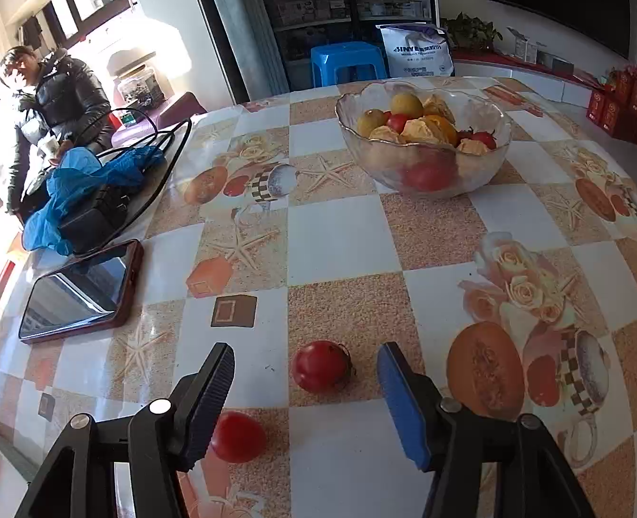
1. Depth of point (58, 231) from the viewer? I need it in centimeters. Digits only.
18.9
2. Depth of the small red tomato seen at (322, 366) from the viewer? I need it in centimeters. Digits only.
10.9
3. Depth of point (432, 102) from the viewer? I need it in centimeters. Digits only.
19.5
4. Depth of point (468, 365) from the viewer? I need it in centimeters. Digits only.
11.6
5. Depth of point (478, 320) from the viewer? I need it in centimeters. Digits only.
12.8
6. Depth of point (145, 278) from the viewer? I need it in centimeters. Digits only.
17.9
